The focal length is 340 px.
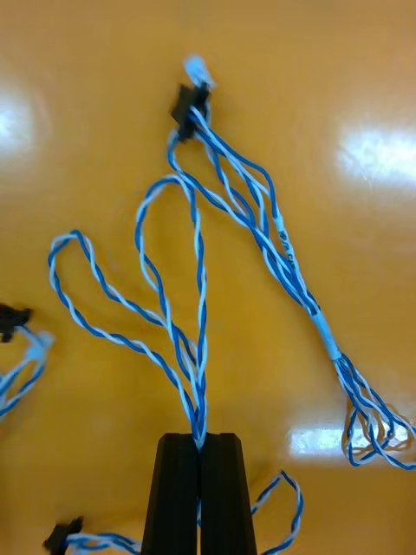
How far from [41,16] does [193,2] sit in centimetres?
4.0

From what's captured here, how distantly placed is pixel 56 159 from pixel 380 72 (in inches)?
3.78

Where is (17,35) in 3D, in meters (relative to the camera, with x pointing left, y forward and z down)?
(0.049, 0.090, -0.064)

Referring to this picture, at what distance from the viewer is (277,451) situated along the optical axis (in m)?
0.13

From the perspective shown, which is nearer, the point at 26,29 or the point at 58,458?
the point at 26,29

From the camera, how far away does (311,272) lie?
109 mm

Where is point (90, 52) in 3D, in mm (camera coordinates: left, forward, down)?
(30, 92, -61)

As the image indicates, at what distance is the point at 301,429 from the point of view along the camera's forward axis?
4.89 inches

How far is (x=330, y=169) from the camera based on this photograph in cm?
10.2

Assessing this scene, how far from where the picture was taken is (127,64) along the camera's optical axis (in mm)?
93

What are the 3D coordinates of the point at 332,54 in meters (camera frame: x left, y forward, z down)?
(-0.037, 0.095, -0.062)

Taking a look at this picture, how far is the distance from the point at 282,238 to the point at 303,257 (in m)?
0.01

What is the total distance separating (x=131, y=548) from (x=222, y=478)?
0.257ft

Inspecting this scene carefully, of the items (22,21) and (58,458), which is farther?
(58,458)

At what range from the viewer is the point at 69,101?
9.4 centimetres

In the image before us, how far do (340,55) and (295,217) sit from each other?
0.05 m

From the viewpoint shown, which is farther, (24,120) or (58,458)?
(58,458)

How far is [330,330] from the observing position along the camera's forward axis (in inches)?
4.36

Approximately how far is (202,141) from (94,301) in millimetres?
59

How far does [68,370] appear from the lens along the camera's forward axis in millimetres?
114

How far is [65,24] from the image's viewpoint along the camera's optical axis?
0.09 m
